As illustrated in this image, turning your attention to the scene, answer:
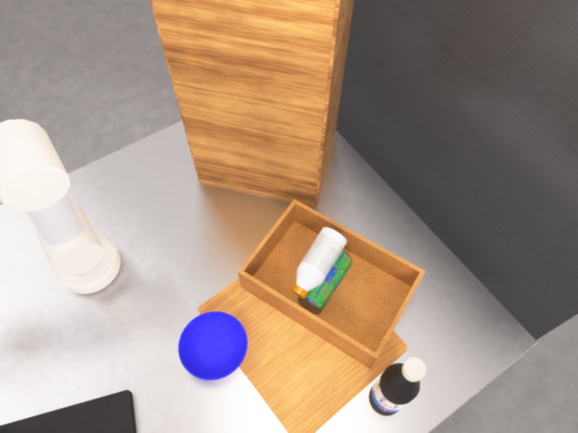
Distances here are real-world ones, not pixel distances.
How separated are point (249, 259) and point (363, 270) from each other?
0.797 ft

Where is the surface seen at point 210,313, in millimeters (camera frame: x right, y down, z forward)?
(-150, 186, 907)

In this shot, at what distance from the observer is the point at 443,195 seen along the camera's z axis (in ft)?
3.996

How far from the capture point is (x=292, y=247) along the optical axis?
101.5cm

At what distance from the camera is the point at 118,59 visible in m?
2.475

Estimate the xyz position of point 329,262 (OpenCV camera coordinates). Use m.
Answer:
(0.077, 0.086, 0.890)

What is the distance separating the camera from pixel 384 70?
1.172 meters

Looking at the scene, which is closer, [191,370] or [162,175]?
[191,370]

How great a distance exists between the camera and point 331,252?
891mm

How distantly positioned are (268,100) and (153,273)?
1.434 feet

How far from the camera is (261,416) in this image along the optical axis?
0.847 meters

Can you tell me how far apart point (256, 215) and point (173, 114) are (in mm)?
1401

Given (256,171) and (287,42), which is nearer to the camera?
(287,42)

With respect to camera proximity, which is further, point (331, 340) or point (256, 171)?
point (256, 171)

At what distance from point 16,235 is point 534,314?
1205 mm

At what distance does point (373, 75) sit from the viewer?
47.95 inches

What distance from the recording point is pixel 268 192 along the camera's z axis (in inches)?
41.97
